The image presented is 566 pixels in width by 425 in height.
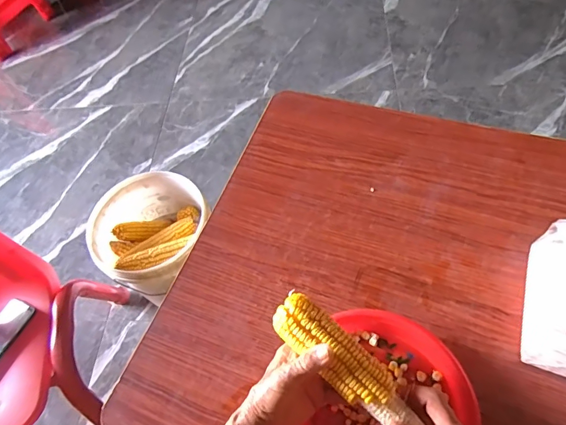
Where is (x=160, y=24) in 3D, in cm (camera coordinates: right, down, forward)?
(-48.7, -74.6, 160.1)

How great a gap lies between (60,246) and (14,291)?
385 mm

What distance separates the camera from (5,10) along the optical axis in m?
1.452

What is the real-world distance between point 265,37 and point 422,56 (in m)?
0.591

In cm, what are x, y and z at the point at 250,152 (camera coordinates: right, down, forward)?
(-5.3, -9.7, 65.8)

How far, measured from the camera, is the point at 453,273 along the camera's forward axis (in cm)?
52.9

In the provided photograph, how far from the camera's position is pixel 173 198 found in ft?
3.232

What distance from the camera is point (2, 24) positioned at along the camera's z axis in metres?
1.446

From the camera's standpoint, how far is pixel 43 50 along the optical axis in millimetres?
1482

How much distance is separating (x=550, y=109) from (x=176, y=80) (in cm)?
125.0

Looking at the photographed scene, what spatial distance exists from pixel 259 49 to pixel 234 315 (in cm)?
126.7

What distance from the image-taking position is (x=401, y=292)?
522 mm

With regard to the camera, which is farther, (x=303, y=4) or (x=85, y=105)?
(x=303, y=4)

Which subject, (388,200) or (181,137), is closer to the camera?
(388,200)

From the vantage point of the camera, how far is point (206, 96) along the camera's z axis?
1.408m

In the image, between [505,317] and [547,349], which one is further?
[505,317]

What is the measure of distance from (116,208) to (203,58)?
83.3 cm

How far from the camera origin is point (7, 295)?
72.2 cm

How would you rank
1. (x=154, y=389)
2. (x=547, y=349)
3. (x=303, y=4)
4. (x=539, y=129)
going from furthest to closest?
(x=303, y=4) → (x=539, y=129) → (x=154, y=389) → (x=547, y=349)

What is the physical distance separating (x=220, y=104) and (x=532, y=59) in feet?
3.614

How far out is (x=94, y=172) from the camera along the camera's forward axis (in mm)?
1214

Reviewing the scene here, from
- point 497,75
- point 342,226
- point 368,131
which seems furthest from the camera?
point 497,75

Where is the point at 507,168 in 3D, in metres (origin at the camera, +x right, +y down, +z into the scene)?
(0.332, -0.065, 0.608)
